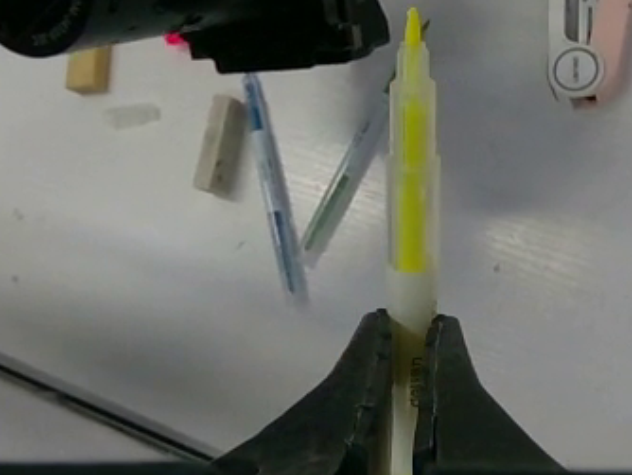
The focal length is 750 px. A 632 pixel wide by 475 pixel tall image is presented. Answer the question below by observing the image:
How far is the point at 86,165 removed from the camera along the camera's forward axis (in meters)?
0.484

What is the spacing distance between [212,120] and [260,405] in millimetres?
158

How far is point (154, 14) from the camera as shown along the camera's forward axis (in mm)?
237

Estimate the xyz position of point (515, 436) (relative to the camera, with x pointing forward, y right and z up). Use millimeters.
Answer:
(82, 23, -23)

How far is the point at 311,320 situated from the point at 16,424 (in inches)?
7.83

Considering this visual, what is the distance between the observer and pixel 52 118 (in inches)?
19.77

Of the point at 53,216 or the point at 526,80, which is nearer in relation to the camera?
the point at 526,80

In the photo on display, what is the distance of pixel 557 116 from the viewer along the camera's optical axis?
355mm

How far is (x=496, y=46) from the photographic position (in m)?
0.374

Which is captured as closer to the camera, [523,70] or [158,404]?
[523,70]

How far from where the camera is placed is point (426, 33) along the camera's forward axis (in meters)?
0.393

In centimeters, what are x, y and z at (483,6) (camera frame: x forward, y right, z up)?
(38.0, 8.7, 12.1)

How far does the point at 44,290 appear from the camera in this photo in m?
0.485

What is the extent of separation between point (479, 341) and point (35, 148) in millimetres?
314

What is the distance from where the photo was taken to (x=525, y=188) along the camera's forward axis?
1.173ft

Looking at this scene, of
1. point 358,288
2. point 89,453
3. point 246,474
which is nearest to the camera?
point 246,474

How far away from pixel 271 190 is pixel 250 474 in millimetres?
344

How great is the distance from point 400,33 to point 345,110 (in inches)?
2.02

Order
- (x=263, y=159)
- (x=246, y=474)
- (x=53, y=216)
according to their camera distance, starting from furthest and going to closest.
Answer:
1. (x=53, y=216)
2. (x=263, y=159)
3. (x=246, y=474)

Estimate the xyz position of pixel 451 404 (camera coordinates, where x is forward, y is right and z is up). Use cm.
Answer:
(9.4, 1.7, -2.2)

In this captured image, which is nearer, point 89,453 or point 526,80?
point 526,80

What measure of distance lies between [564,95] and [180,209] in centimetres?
22.9

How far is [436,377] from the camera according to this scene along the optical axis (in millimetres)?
105
